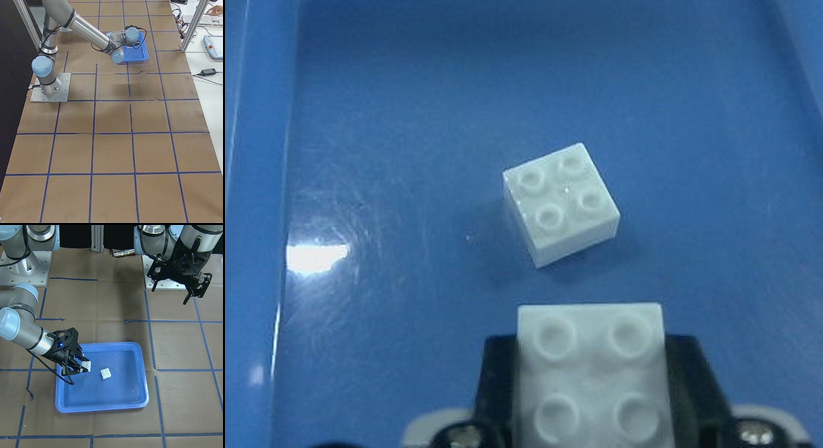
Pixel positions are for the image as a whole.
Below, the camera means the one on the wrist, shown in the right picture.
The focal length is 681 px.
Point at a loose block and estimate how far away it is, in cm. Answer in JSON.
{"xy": [561, 205], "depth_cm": 23.7}
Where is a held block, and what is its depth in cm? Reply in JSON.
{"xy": [592, 382], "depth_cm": 14.0}
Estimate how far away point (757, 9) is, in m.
0.311
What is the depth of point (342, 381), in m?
0.225
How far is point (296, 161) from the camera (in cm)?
26.7
